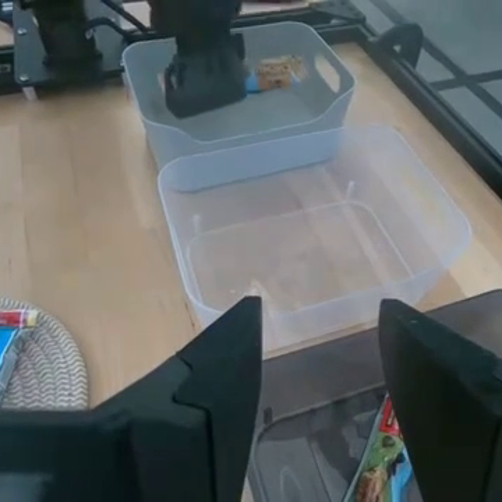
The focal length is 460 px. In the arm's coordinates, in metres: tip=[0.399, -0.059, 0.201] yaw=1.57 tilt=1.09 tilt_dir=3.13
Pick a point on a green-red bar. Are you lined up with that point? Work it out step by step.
Green-red bar: at (377, 460)
Going straight down, the gripper lands: below the image
Gap right in the image ≈ 0.050 m
Gap up in the image ≈ 0.024 m
Image right, in the arm's axes = (cos(yaw), sin(yaw)) = (cos(1.57), sin(1.57)) = (0.001, 1.000)
Image up, in the arm's axes = (-sin(yaw), cos(yaw)) = (-1.000, 0.001)
Move = gap right × image right + gap up × image up = 0.050 × (0.001, 1.000) + 0.024 × (-1.000, 0.001) = (-0.024, 0.050) m
Target = tip + move = (0.399, -0.059) + (-0.024, 0.050) = (0.375, -0.009) m
Distance to move = √((-0.024)² + 0.050²) = 0.055 m
Lined up (within 0.02 m)? 0.055 ≥ 0.02, so no
